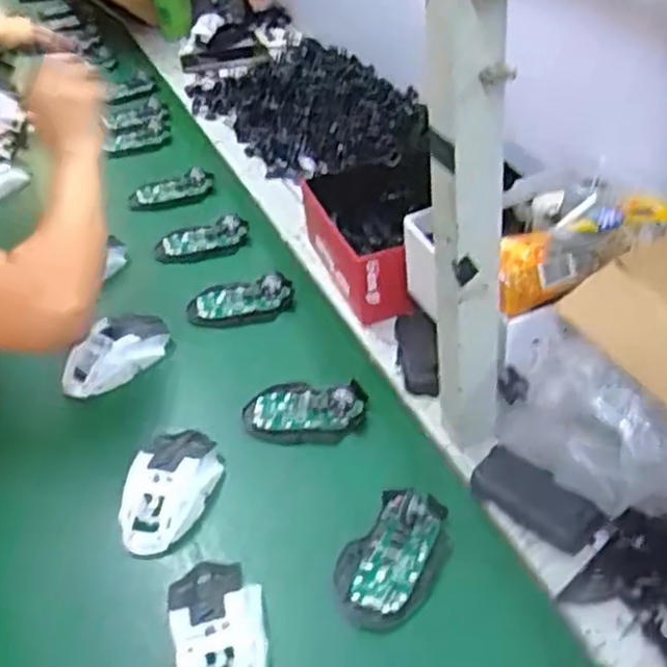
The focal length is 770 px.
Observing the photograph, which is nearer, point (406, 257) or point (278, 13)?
point (406, 257)

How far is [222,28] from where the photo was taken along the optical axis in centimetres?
143.0

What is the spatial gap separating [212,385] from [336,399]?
0.15 meters

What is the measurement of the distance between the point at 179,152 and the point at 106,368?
484 millimetres

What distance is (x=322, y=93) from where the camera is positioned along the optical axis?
1176mm

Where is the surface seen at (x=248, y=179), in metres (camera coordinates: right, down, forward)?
(-0.121, -0.221, 1.106)

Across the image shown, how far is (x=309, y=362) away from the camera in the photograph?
802 mm

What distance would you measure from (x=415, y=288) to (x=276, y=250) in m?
0.24

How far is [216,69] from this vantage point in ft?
4.47

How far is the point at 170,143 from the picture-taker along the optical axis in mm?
1191

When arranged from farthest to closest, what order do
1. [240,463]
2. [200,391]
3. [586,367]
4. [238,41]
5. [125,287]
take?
[238,41], [125,287], [200,391], [240,463], [586,367]

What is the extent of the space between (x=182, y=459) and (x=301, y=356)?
184mm

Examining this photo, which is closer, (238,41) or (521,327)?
(521,327)

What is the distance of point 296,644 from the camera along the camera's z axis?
2.171 ft

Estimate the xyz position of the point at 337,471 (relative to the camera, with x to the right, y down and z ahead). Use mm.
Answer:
(5, 125, 710)

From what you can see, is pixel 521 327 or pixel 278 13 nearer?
pixel 521 327

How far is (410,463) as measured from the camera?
2.300ft

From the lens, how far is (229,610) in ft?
1.86

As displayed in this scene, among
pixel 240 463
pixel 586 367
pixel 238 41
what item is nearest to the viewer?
pixel 586 367

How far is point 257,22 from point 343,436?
3.481 feet

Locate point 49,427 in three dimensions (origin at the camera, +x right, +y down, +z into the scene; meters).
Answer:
(-0.274, 0.090, 0.784)

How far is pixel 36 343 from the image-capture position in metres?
0.70

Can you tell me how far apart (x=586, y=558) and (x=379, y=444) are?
21.2 cm
